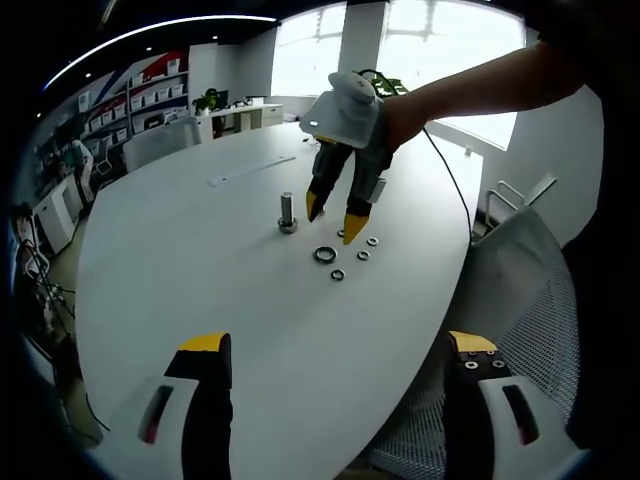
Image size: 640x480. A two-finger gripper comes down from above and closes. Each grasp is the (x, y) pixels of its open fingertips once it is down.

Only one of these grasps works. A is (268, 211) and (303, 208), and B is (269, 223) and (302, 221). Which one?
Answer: A

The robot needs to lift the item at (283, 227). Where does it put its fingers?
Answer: [[271, 211], [302, 211]]

